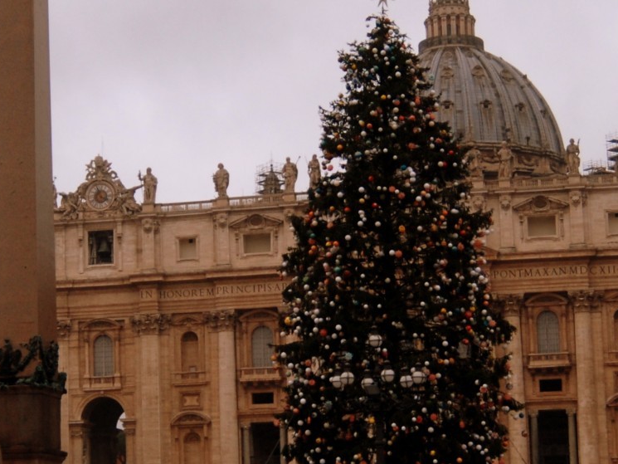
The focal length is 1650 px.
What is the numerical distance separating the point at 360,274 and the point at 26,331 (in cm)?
635

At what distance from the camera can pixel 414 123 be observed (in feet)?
99.0

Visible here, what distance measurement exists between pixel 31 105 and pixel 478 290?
28.9 ft

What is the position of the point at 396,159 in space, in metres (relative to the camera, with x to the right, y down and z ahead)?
(1.60, -1.31, 29.90)

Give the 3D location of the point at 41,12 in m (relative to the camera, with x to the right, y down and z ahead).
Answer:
(-4.34, -3.56, 26.82)

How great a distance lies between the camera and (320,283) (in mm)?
29642

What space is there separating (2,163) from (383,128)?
296 inches

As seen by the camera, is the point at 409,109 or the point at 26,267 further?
the point at 409,109

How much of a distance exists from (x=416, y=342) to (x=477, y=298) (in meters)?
1.44

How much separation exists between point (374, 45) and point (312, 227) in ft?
12.1

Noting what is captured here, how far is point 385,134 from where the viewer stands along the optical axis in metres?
30.0

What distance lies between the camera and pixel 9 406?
25898 mm

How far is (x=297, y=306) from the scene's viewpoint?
30.9 meters

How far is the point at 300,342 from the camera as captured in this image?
2977 centimetres

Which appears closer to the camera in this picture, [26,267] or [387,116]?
[26,267]

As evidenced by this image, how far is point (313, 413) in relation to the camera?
29.3 m

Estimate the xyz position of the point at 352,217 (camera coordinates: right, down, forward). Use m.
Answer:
(0.77, -0.25, 29.44)

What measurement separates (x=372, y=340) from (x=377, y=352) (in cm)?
26

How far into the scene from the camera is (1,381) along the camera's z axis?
84.3ft

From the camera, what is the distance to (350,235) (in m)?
29.4
